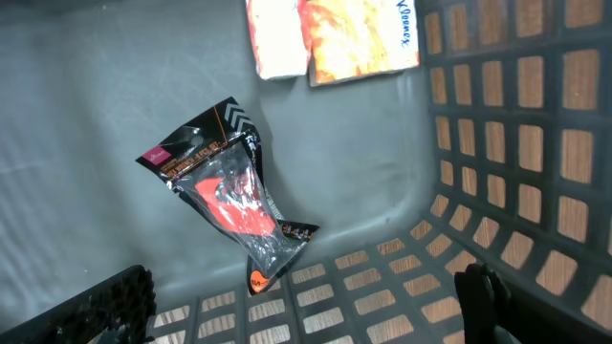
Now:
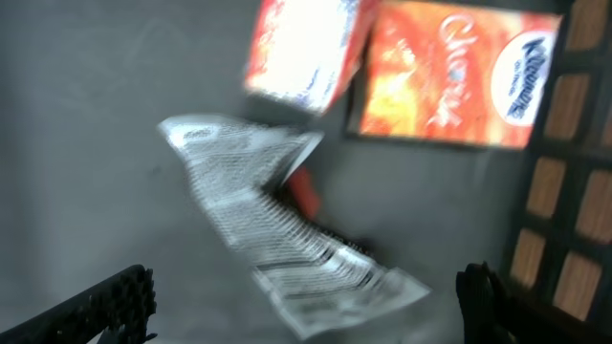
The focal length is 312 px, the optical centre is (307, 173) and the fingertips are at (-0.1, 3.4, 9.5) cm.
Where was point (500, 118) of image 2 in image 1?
[396, 51]
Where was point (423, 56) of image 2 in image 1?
[340, 27]
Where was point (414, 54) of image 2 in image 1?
[335, 27]
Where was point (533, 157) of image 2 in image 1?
[427, 69]
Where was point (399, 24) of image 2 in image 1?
[321, 12]
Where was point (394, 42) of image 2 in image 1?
[321, 23]
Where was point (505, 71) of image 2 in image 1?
[389, 23]
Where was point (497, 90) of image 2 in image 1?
[388, 35]
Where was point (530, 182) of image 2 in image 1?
[430, 85]
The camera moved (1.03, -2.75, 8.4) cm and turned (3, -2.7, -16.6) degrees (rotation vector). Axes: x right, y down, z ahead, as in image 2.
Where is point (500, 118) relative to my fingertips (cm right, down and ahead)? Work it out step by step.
Same point in image 1: (396, 51)
Lens distortion: small
Corrected for the turn = (396, 51) rotated by (-3, 2.7, 16.6) degrees = (439, 100)
Parallax in x = 439 − 500 = -61 px
Pixels from centre = 439 − 307 = 132 px
Depth = (focal length × move right − pixels from centre × move ahead) / parallax = (312 × 1.03 − 132 × 8.4) / (-61) = (321.36 − 1108.8) / (-61) = -787.44 / (-61) = 12.9 cm
Right of the camera = (x − centre x) × depth / focal length = (500 − 307) × 12.9 / 312 = 8.0 cm
Down from the camera = (y − centre y) × depth / focal length = (118 − 173) × 12.9 / 312 = -2.3 cm
From the fingertips = (right, down, depth) − fingertips = (8.0, -2.3, 12.9) − (-0.1, 3.4, 9.5) = (8.1, -5.7, 3.4) cm
Between the fingers? no
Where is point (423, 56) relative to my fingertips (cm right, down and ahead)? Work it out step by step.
Same point in image 1: (340, 27)
Lens distortion: small
Corrected for the turn = (340, 27) rotated by (-3, 2.7, 16.6) degrees = (391, 62)
Parallax in x = 391 − 423 = -32 px
Pixels from centre = 391 − 307 = 84 px
Depth = (focal length × move right − pixels from centre × move ahead) / parallax = (312 × 1.03 − 84 × 8.4) / (-32) = (321.36 − 705.6) / (-32) = -384.24 / (-32) = 12.0 cm
Right of the camera = (x − centre x) × depth / focal length = (423 − 307) × 12.0 / 312 = 4.5 cm
Down from the camera = (y − centre y) × depth / focal length = (56 − 173) × 12.0 / 312 = -4.5 cm
From the fingertips = (right, down, depth) − fingertips = (4.5, -4.5, 12.0) − (-0.1, 3.4, 9.5) = (4.6, -7.9, 2.5) cm
Between the fingers? no
